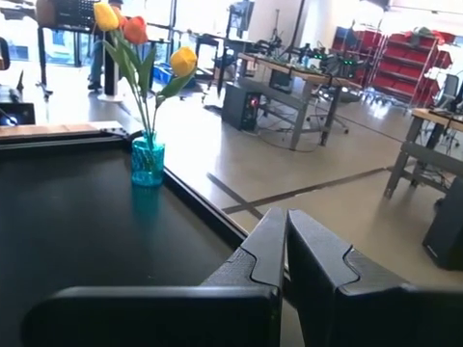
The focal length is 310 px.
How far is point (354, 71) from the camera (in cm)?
371.2
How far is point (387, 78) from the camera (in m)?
5.653
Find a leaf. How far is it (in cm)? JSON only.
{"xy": [149, 63], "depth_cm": 51.7}
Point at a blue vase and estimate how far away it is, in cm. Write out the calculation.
Position in the image: (149, 149)
Endpoints: (146, 186), (148, 136)
Span in pixels = √((148 - 146)² + (186 - 136)²) = 50 px
Physical span ≈ 10.1 cm
Depth = focal length × physical span / span in pixels = 310 × 10.1 / 50 = 62.6 cm
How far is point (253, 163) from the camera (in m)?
2.951
